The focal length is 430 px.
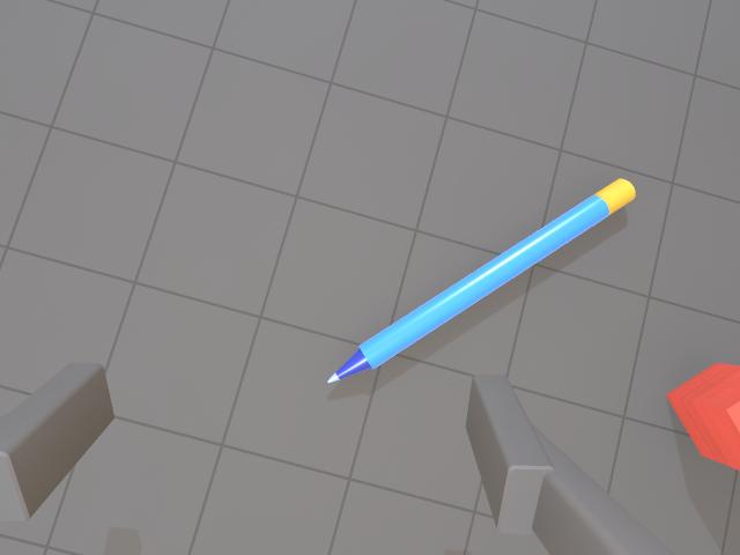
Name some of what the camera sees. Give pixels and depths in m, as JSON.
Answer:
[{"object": "pen", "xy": [487, 279], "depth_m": 0.162}]

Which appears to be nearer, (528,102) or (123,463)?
(123,463)

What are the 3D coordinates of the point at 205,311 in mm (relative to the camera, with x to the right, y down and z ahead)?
(-64, 13, 165)

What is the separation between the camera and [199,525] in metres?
0.158

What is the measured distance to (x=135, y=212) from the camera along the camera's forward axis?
0.548 ft

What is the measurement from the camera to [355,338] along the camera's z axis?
0.167 m

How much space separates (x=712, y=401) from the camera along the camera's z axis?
153mm

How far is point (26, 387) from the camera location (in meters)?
0.159

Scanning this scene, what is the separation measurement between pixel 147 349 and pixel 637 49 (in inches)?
9.37

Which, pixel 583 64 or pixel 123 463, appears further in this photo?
pixel 583 64

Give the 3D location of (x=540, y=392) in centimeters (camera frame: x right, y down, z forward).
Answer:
(6.8, 4.6, 17.0)

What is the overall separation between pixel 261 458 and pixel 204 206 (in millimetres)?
100

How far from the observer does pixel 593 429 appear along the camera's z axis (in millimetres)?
169

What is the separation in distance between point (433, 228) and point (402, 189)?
0.79 inches

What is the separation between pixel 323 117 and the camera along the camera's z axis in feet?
0.572

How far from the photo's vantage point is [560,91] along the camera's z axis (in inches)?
7.13

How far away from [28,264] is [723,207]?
0.281 meters
